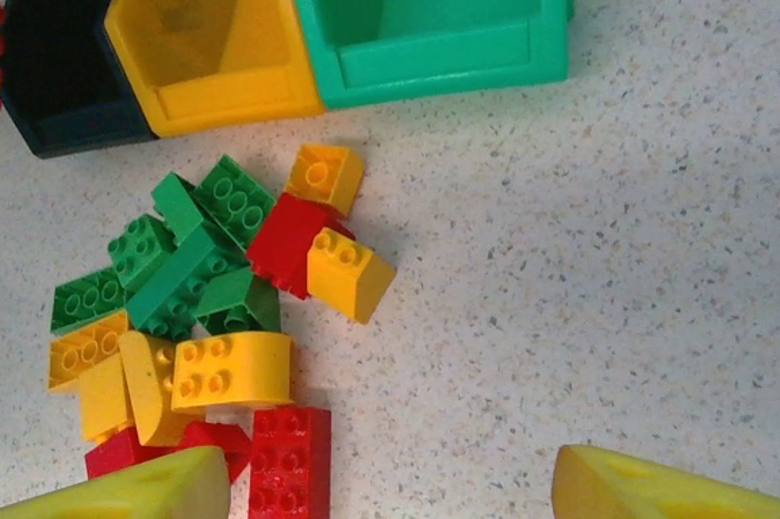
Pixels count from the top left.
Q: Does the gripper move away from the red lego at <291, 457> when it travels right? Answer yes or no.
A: Yes
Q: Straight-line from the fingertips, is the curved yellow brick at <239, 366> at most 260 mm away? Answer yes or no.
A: Yes
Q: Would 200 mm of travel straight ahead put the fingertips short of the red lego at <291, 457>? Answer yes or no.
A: No
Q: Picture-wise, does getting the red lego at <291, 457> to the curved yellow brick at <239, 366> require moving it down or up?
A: Up
